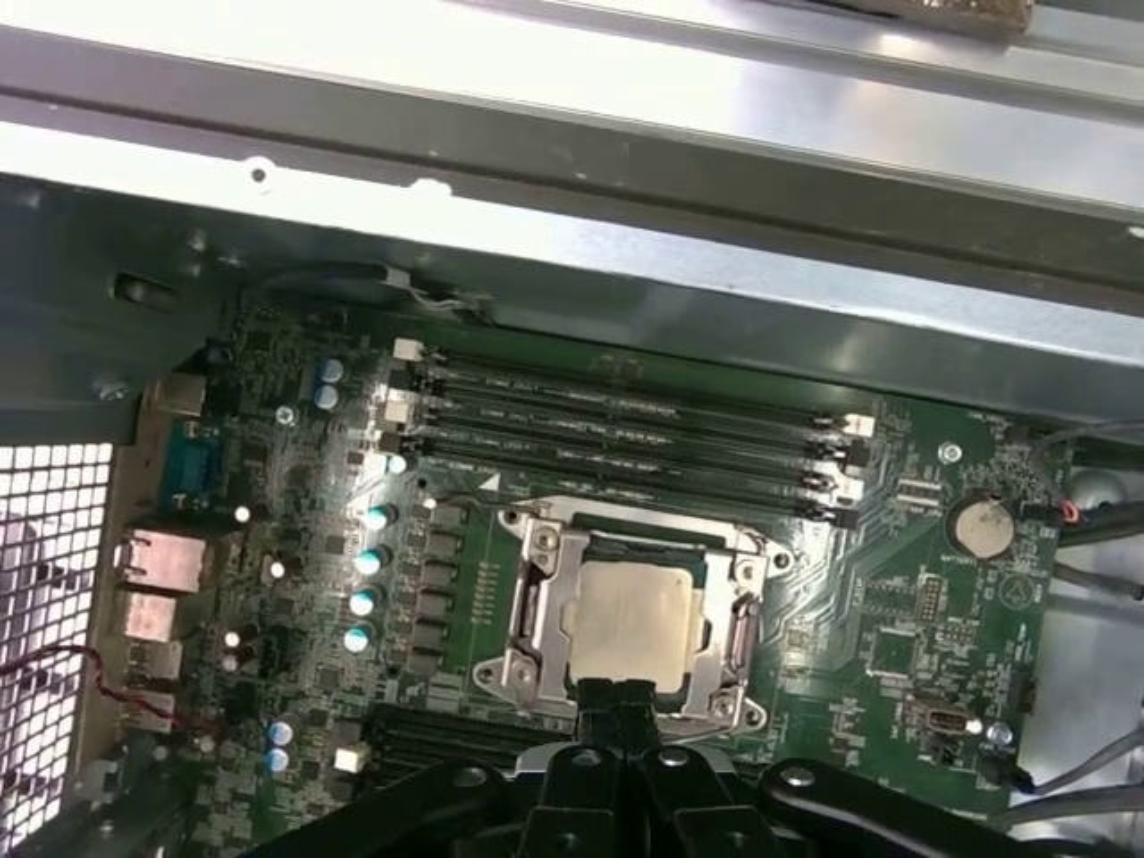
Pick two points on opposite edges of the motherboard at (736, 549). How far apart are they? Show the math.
Real size: about 28.8 cm
Edge pixels: (204, 577), (1056, 533)
Apparent size = sqrt((1056 - 204)^2 + (577 - 533)^2) = 853 px
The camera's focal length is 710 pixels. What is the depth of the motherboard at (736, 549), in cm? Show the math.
Depth = focal length * real size / apparent size = 710 * 28.8 / 853 = 24.0 cm
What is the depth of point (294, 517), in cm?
24.3
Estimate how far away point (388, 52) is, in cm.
26.4
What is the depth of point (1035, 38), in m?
0.27
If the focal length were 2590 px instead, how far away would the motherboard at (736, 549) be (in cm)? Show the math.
Depth = focal length * real size / apparent size = 2590 * 28.8 / 853 = 87.4 cm
